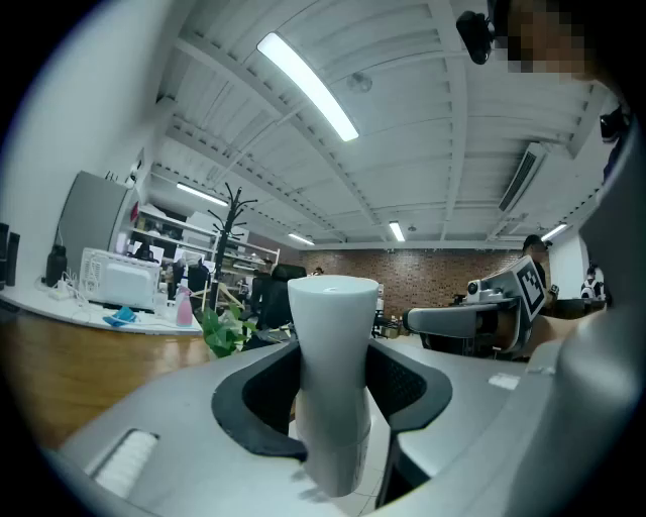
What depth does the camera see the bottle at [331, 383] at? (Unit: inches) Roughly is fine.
4
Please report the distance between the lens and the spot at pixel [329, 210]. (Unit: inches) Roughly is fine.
140
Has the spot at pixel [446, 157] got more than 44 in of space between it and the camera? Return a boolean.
True
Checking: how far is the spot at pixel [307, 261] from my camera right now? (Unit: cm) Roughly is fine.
600
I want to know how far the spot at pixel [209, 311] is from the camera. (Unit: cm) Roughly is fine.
39
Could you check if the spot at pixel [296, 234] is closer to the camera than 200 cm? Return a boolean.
False
